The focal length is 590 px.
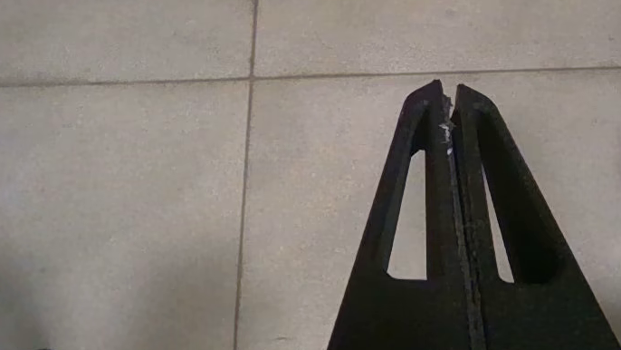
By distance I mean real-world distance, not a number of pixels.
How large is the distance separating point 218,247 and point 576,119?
45.7 centimetres

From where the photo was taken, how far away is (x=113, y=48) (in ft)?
2.648

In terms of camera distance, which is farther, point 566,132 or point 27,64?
point 27,64

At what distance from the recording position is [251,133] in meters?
0.752

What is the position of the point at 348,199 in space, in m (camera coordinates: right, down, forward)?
(0.047, 0.027, 0.714)

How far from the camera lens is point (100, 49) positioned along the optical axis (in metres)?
0.810

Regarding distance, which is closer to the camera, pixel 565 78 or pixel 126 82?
pixel 565 78

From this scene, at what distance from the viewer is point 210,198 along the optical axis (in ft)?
2.433

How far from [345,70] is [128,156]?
0.944ft

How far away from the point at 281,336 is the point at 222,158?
224 mm

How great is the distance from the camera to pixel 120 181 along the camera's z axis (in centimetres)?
76.4

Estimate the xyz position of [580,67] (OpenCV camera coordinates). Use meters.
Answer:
(0.338, -0.134, 0.700)

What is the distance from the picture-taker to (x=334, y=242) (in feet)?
2.318

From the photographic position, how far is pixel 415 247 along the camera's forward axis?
0.682 metres

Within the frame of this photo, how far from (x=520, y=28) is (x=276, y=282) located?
0.436m

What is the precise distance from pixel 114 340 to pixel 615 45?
69.7 cm

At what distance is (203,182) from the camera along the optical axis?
2.453 ft

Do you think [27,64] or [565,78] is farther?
[27,64]

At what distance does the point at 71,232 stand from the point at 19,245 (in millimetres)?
63

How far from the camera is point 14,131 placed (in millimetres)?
803

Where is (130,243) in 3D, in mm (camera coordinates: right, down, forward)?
(-210, 79, 745)
